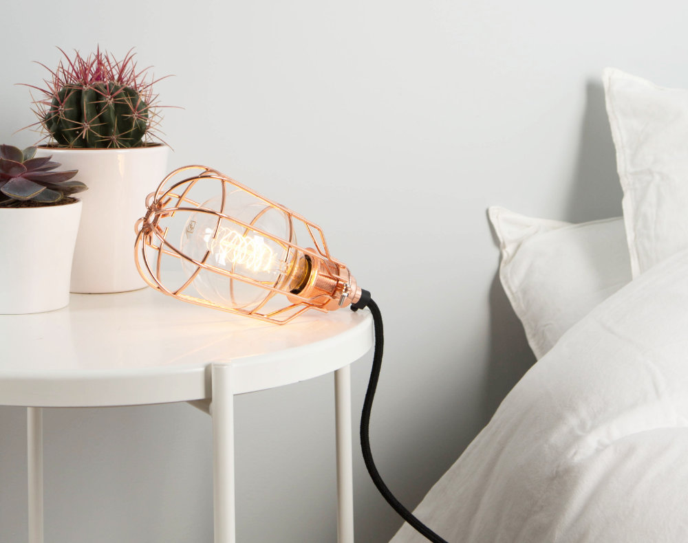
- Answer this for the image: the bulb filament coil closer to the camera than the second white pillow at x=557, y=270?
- yes
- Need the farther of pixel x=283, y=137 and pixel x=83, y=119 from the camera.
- Pixel x=283, y=137.
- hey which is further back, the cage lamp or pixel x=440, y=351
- Pixel x=440, y=351 is the farther one.
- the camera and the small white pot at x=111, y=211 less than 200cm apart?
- yes
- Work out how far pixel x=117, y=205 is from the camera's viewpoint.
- Estimated at 99.6cm.
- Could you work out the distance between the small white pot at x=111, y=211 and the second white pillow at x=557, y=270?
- That's roughly 57.7cm.
